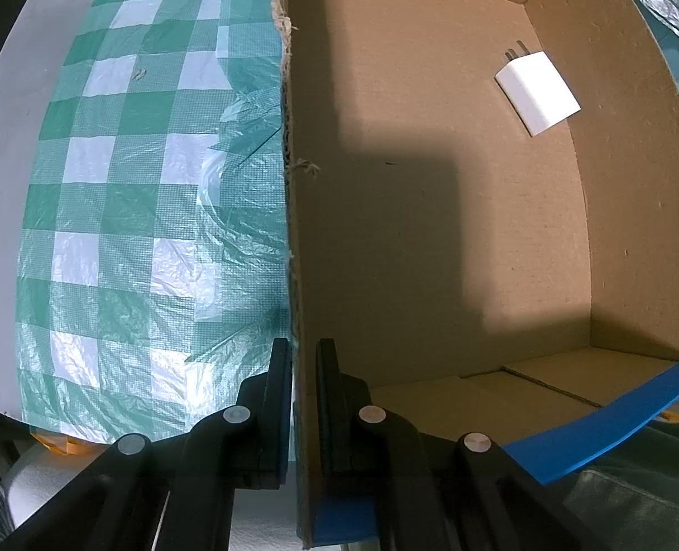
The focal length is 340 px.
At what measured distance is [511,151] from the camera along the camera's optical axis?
194 millimetres

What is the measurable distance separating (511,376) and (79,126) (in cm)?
29.7

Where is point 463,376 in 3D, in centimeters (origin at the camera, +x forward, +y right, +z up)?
(18.3, 7.2, -5.8)

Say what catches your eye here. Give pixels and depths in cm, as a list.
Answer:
- cardboard box (441,230): 18.3 cm
- checked cloth (123,218): 15.7 cm
- white charger (538,94): 17.3 cm

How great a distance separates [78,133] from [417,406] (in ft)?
0.793

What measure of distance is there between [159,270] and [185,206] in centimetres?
3.6

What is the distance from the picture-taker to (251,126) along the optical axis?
0.168 m

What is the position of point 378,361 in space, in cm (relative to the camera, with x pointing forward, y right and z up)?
(17.4, 2.1, -4.5)

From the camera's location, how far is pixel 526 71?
0.565 ft

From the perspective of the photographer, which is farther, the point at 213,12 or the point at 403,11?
the point at 403,11

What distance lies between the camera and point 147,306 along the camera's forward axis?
15.9 cm

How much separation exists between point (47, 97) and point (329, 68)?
0.634 feet

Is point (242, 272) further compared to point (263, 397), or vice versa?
point (242, 272)

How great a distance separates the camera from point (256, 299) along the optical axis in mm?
170

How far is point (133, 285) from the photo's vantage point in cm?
15.8

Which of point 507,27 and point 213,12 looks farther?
point 507,27

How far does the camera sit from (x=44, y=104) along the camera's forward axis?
0.471 feet

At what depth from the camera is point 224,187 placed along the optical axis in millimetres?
166
